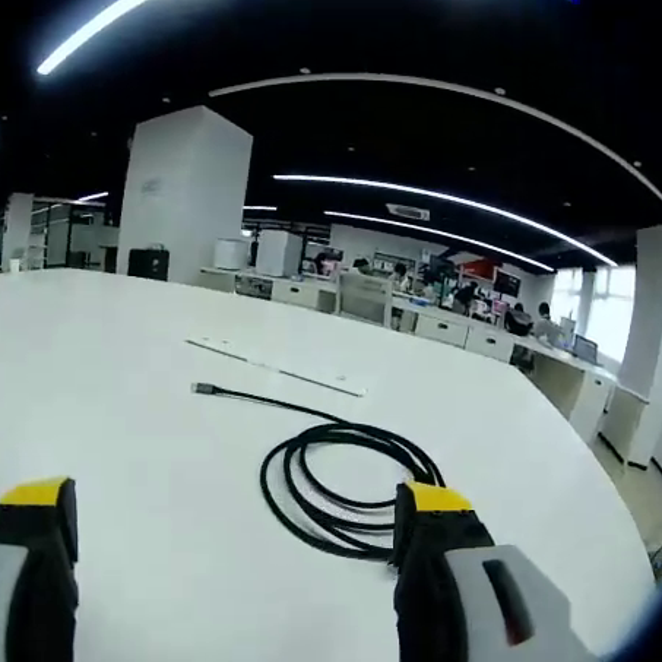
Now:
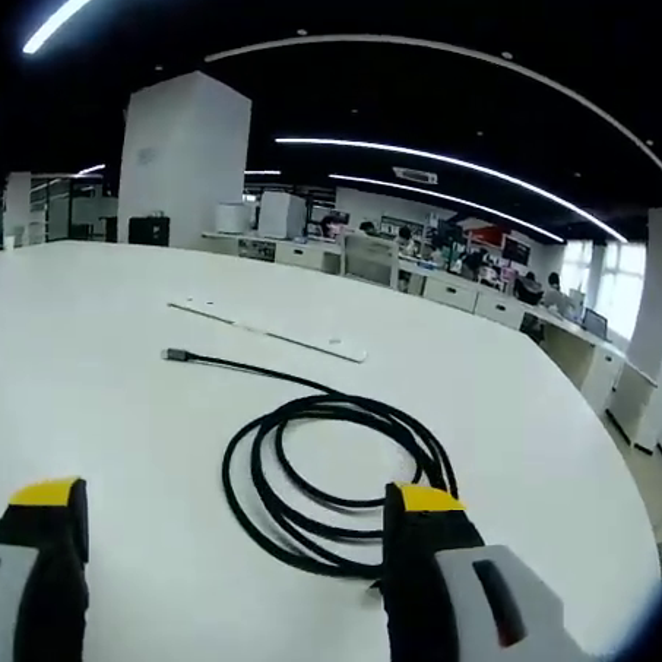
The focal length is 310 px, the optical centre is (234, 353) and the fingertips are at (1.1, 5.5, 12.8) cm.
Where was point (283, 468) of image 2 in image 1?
[309, 481]
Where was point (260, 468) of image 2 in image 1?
[292, 481]
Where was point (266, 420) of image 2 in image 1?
[291, 443]
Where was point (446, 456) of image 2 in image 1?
[439, 473]
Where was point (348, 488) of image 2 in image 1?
[363, 494]
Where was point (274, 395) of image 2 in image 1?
[293, 424]
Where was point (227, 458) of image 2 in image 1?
[263, 473]
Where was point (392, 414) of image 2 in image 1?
[393, 439]
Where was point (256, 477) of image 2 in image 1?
[290, 487]
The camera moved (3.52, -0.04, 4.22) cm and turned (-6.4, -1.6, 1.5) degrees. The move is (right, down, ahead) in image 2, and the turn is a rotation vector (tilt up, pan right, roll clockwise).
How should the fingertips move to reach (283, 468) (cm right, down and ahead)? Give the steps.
In image 1: (309, 481)
Lens distortion: too large to triangulate
Estimated depth ≈ 18.1 cm
Right of the camera ≈ 3.0 cm
Down from the camera ≈ 7.2 cm
Offset = (right, down, depth) − fingertips = (3.0, 7.2, 18.1) − (1.1, 5.5, 12.8) = (1.9, 1.7, 5.3) cm
Would the fingertips close on that exact spot? no
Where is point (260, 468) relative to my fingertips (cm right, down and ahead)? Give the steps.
In image 1: (292, 481)
Lens distortion: too large to triangulate
Estimated depth ≈ 17.2 cm
Right of the camera ≈ 1.5 cm
Down from the camera ≈ 6.8 cm
Offset = (right, down, depth) − fingertips = (1.5, 6.8, 17.2) − (1.1, 5.5, 12.8) = (0.4, 1.3, 4.4) cm
Would the fingertips close on that exact spot? no
